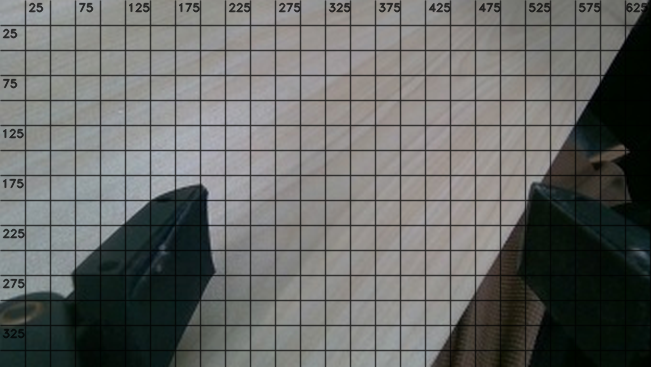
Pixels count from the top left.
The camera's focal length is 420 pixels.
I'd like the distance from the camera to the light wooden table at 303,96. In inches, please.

approx. 7.1 inches

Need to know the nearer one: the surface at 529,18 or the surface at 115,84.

the surface at 115,84

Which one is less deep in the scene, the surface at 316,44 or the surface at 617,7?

the surface at 316,44

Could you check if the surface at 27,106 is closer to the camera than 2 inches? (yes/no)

no

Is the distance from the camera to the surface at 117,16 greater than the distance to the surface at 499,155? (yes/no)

no

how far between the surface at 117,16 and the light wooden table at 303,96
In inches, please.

approx. 3.1 inches

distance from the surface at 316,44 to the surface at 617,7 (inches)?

approx. 14.0 inches

